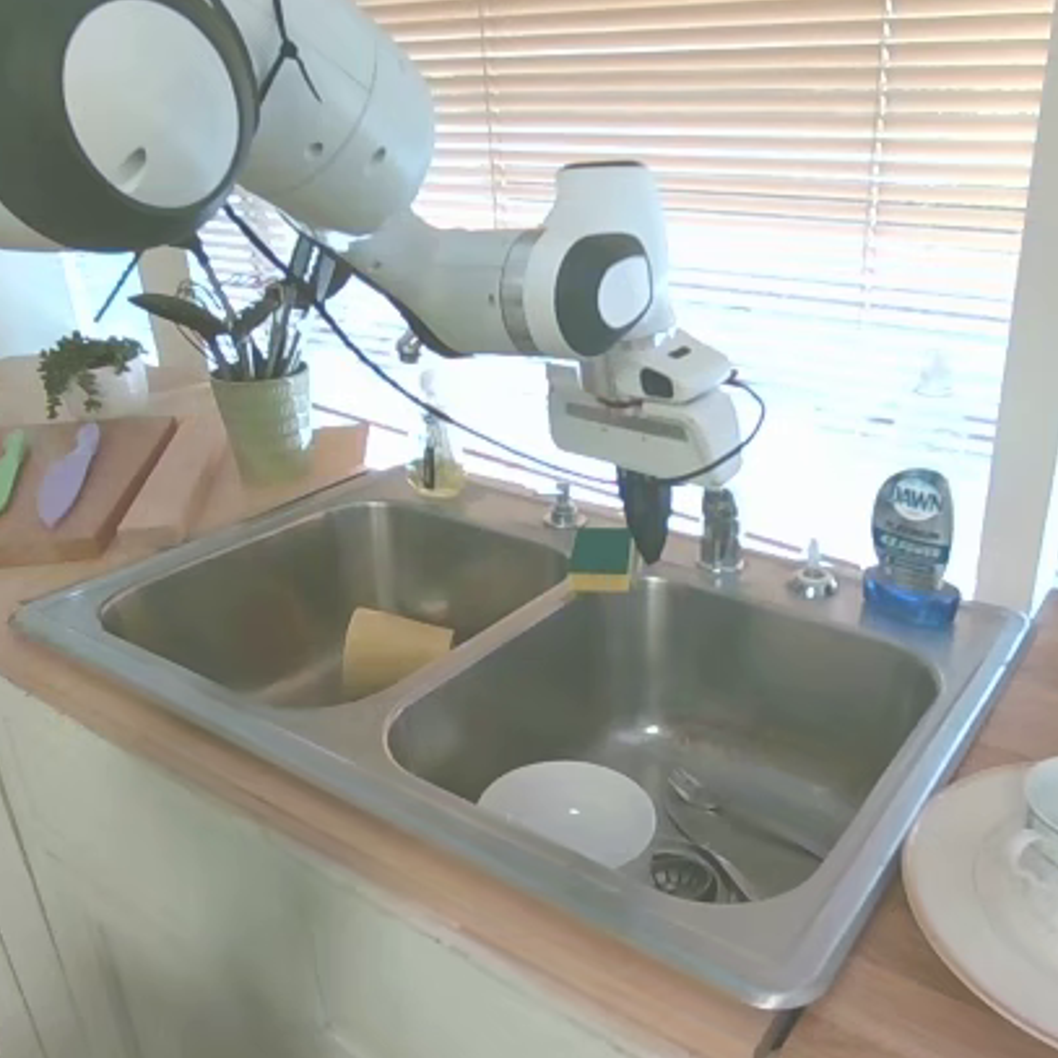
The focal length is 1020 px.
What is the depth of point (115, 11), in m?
0.34
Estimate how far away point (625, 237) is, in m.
0.73
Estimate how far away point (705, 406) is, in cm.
79.8
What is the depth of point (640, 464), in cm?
86.5
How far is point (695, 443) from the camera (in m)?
0.80
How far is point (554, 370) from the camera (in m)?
0.91
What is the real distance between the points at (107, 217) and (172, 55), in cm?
6.1
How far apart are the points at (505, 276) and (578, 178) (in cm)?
10.0
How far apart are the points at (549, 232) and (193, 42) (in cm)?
36.3
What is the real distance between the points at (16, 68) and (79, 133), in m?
0.02
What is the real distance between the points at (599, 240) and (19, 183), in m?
0.42
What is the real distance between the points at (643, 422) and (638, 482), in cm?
6.5
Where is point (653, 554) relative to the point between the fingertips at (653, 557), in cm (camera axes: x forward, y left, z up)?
-1.4, 0.1, 0.2
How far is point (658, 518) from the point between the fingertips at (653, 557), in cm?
4.8
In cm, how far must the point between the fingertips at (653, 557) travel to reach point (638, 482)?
8.3
